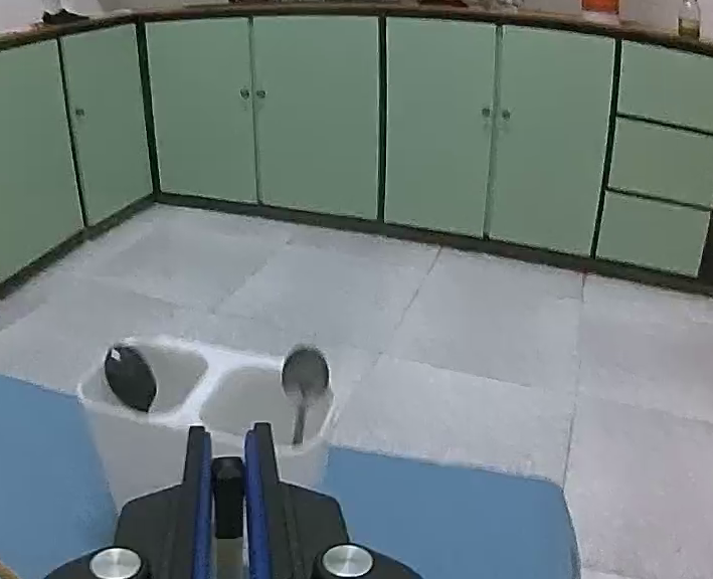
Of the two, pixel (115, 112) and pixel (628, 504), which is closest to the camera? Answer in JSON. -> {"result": "pixel (628, 504)"}
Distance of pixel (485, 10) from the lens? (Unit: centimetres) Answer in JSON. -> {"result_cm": 171}
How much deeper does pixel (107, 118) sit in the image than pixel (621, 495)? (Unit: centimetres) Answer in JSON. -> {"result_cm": 90}
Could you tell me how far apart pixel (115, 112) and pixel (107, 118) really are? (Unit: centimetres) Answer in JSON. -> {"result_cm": 5}
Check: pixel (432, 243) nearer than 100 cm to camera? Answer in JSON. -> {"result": false}
